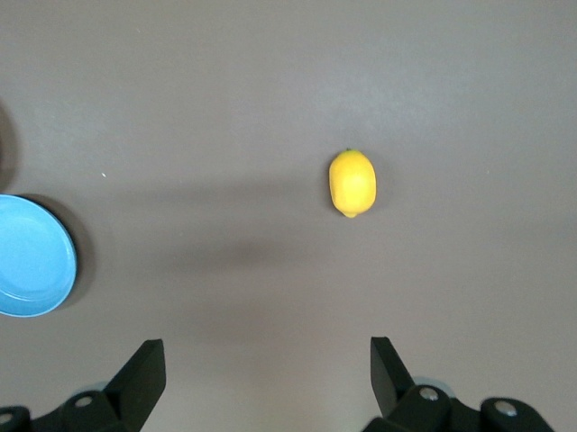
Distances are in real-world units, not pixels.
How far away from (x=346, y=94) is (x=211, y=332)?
1.384ft

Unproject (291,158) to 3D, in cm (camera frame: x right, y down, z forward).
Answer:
(0.1, -8.4, 50.0)

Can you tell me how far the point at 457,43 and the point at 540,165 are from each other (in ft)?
0.668

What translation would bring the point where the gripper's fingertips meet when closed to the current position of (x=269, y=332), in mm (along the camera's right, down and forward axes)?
(-24, 126, 397)

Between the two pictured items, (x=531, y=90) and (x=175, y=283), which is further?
(x=175, y=283)

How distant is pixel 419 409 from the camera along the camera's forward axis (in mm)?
98

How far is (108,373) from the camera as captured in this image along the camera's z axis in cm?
59.6

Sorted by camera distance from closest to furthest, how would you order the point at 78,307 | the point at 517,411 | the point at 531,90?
the point at 517,411 → the point at 531,90 → the point at 78,307

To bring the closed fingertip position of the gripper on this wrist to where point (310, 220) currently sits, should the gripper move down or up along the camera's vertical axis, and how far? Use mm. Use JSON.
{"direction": "up", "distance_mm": 55}

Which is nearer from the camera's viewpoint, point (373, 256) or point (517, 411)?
point (517, 411)

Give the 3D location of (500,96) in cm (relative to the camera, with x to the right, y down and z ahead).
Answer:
(28.2, -16.3, 46.4)

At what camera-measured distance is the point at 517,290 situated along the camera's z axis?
0.521m

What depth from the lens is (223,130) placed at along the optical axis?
0.496 metres

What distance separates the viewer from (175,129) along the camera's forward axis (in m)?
0.499

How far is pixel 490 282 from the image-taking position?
1.709 feet

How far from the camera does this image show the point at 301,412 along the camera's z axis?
0.591 meters

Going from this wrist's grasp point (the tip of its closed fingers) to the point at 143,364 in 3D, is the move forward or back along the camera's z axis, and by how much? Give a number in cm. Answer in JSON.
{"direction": "back", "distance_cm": 3.6}

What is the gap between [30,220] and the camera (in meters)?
0.531

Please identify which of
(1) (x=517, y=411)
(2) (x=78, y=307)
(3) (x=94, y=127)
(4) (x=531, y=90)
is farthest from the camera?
(2) (x=78, y=307)

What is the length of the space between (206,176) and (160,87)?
0.456 ft

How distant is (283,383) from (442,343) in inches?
10.45

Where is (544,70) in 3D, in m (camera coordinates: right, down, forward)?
(0.333, -0.193, 0.454)

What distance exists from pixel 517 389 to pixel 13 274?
83.0cm

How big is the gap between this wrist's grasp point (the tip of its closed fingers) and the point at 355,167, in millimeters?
318

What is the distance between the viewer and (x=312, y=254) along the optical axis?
1.733 ft

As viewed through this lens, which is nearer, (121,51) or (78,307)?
(121,51)

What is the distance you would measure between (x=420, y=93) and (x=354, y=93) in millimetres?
89
